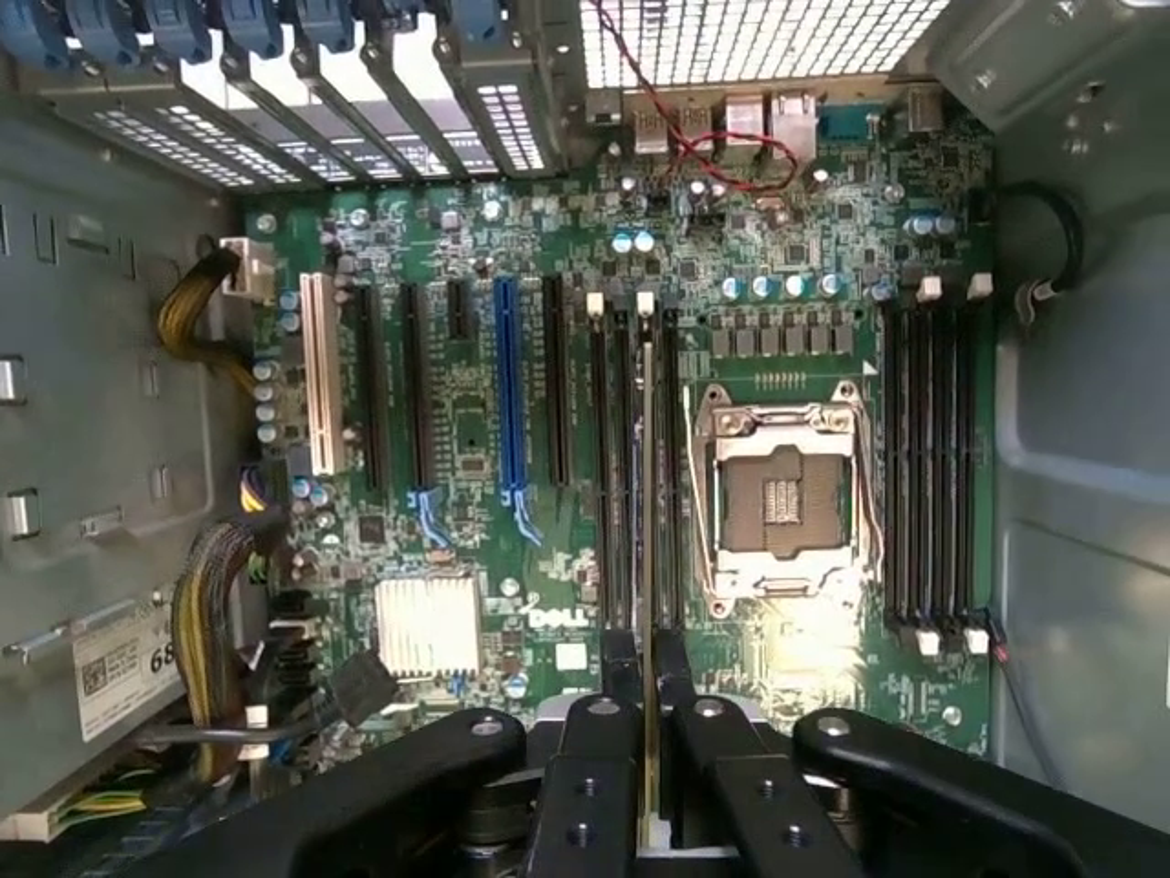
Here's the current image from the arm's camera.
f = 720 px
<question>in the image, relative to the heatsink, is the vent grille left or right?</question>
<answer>Right</answer>
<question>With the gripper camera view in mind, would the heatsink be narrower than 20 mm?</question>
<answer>No</answer>
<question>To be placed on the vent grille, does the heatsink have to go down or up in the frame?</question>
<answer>Up</answer>
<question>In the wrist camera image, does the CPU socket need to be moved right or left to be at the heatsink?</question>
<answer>Left</answer>
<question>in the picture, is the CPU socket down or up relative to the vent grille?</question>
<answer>Down</answer>
